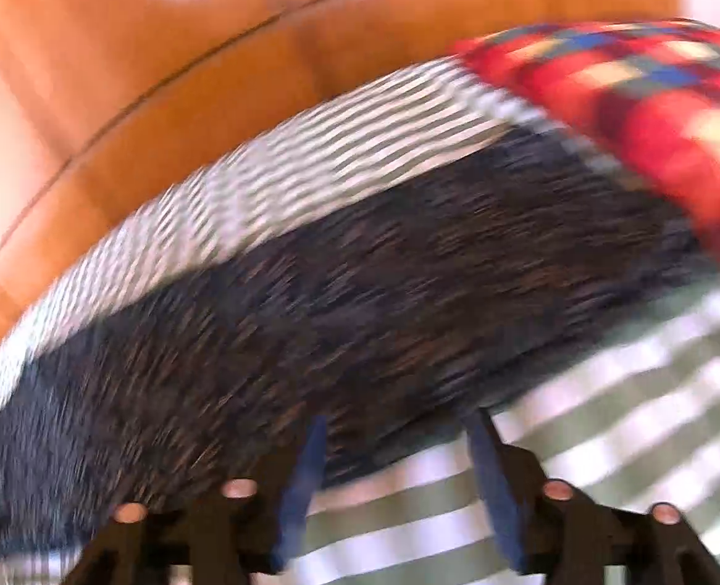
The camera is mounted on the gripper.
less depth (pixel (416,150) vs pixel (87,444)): Pixel (87,444).
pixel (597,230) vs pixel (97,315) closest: Pixel (597,230).
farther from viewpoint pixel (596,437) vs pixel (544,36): Pixel (544,36).
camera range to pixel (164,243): 12.9 inches.
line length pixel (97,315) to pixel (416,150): 12.6 inches.
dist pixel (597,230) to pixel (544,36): 10.0 inches.
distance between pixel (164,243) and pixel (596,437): 14.3 inches.
